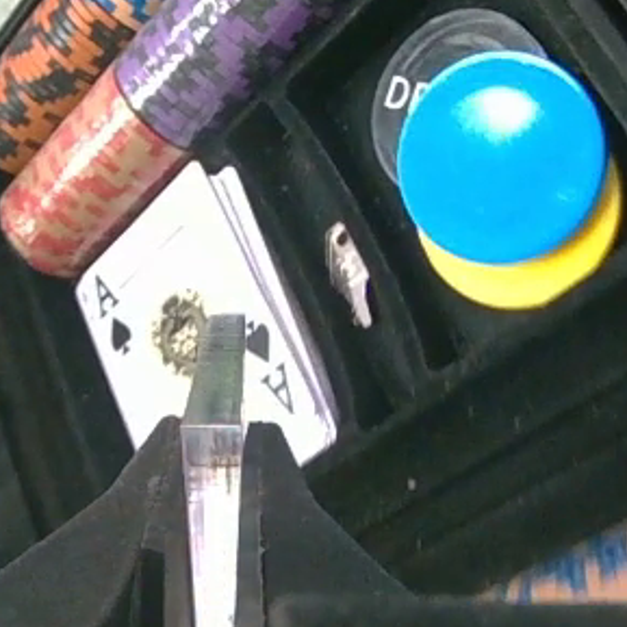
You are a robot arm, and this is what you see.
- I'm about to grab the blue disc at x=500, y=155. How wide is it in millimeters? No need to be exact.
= 49
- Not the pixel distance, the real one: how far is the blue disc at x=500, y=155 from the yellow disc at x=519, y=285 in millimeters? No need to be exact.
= 31
